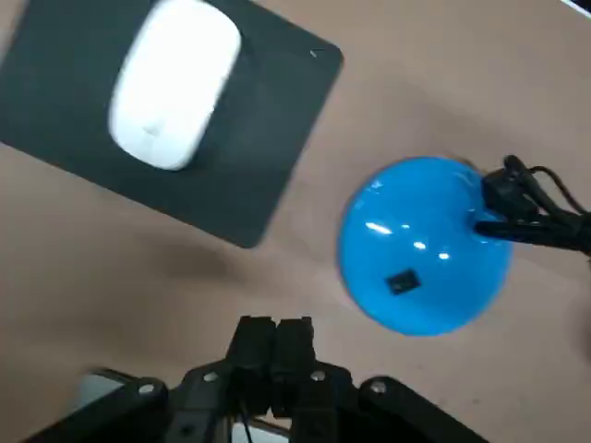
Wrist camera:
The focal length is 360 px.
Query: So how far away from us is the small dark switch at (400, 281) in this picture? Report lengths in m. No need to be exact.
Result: 0.24
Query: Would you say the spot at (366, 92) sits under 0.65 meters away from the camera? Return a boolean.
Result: True
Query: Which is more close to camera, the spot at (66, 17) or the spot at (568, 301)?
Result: spot at (66, 17)
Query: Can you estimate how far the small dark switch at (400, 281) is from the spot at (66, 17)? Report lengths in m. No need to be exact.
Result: 0.29
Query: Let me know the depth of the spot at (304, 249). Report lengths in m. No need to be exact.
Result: 0.27
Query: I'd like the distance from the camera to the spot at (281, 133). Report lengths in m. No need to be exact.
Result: 0.26
